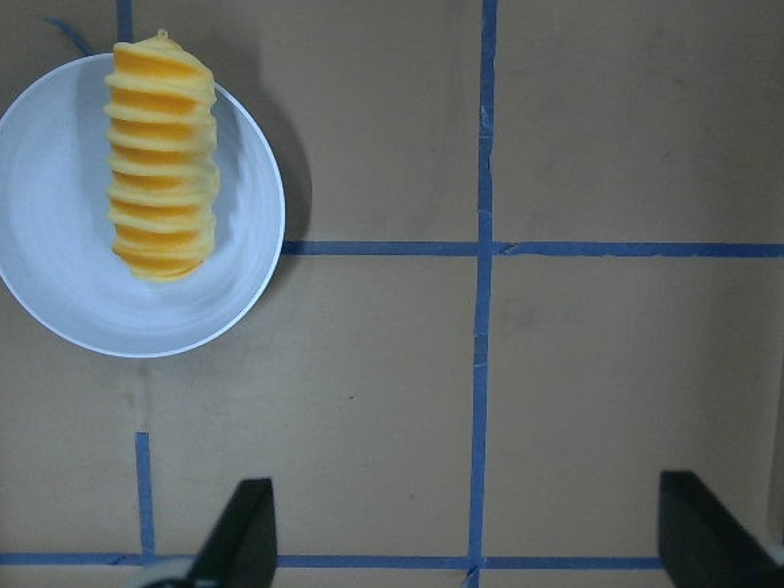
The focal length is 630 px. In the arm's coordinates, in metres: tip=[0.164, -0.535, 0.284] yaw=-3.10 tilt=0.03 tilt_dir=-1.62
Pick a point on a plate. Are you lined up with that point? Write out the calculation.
Plate: at (45, 179)
Spot straight below the gripper: (433, 310)
Offset right in the picture ~ -0.264 m
Offset up in the picture ~ 0.100 m
Picture right, in the arm's axes = (cos(yaw), sin(yaw)) = (cos(-3.10), sin(-3.10)) = (-0.999, -0.042)
Picture up, in the arm's axes = (-sin(yaw), cos(yaw)) = (0.042, -0.999)
Move = offset right * picture right + offset up * picture up = -0.264 * (-0.999, -0.042) + 0.100 * (0.042, -0.999) = (0.268, -0.089) m
Target = tip + move = (0.164, -0.535) + (0.268, -0.089) = (0.432, -0.624) m
Length of the move = sqrt(0.268**2 + (-0.089)**2) = 0.282 m
Lined up (within 0.02 m)? 0.282 >= 0.02, so no
